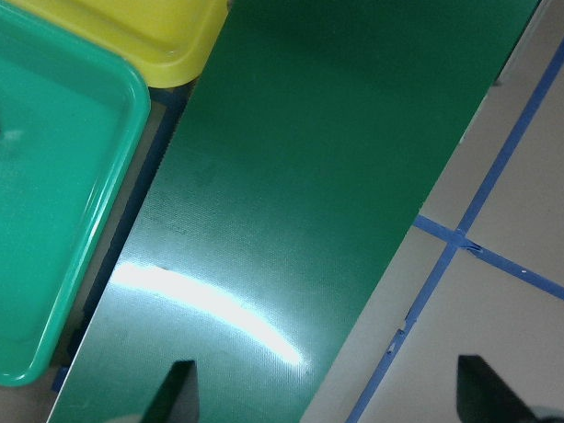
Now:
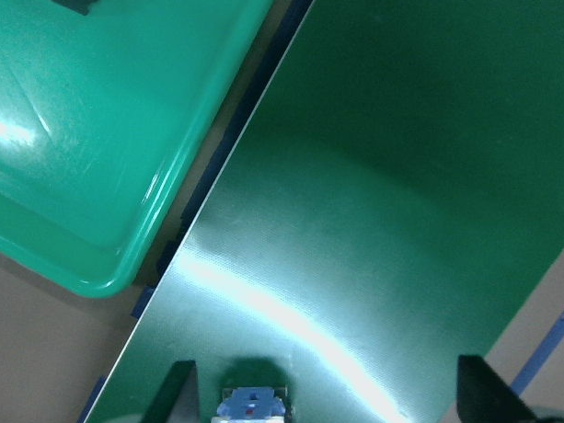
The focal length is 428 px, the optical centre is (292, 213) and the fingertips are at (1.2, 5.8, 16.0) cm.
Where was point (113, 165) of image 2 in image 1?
[18, 280]
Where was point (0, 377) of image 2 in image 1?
out of view
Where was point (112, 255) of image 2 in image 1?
[29, 345]
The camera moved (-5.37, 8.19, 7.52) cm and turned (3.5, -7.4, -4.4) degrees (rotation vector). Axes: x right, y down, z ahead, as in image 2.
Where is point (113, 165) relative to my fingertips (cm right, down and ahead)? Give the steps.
Same point in image 1: (18, 280)
Lens distortion: small
Without the rotation = (18, 280) rotated by (-3.5, 7.4, 4.4) degrees = (83, 283)
Shift in y = 283 - 165 = 118 px
Pixels from centre = 283 - 213 = 70 px
Depth = (focal length * move down - pixels from centre * move ahead) / shift = (428 * 8.19 - 70 * 7.52) / 118 = (3505.32 - 526.4) / 118 = 2978.92 / 118 = 25.2 cm
Right of the camera = (x - centre x) * depth / focal length = (113 - 292) * 25.2 / 428 = -10.5 cm
Down from the camera = (y - centre y) * depth / focal length = (165 - 213) * 25.2 / 428 = -2.8 cm
Offset = (right, down, depth) - fingertips = (-10.5, -2.8, 25.2) - (1.2, 5.8, 16.0) = (-11.7, -8.6, 9.2) cm
Would closing now pinch that exact spot? no
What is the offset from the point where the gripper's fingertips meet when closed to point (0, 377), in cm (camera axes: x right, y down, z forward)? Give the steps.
Same point in image 1: out of view, so can't triangulate
Depth by eye ≈ 29.4 cm
Right of the camera ≈ -20.2 cm
Down from the camera ≈ 11.4 cm
Offset = (right, down, depth) - fingertips = (-20.2, 11.4, 29.4) - (1.2, 5.8, 16.0) = (-21.4, 5.6, 13.4) cm
Would closing now pinch that exact spot? no
